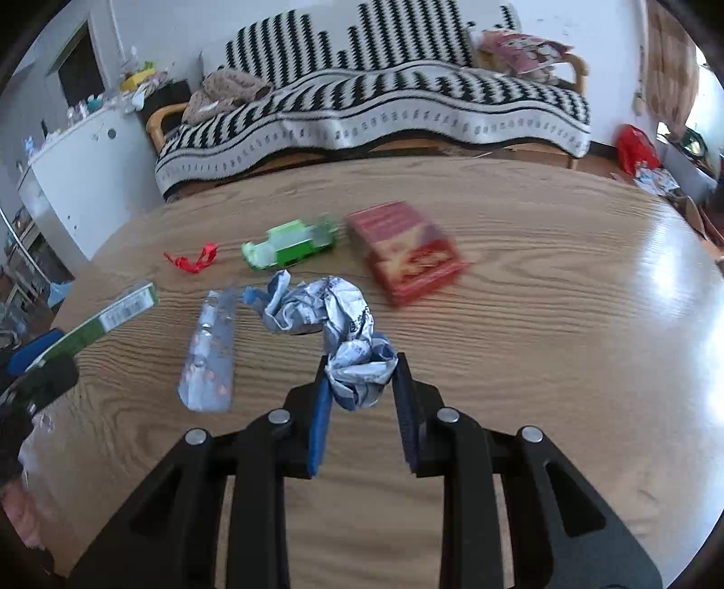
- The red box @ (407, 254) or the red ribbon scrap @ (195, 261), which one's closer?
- the red box
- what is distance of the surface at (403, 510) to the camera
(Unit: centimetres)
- 11.4 cm
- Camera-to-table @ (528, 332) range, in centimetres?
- 16.6 cm
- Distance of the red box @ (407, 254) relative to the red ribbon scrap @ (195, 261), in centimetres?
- 24.4 cm
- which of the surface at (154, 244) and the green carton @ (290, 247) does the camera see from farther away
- the surface at (154, 244)
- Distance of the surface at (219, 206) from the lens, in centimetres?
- 35.3 cm
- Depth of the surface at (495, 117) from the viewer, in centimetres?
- 64.0 cm
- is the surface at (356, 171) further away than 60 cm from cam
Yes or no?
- no
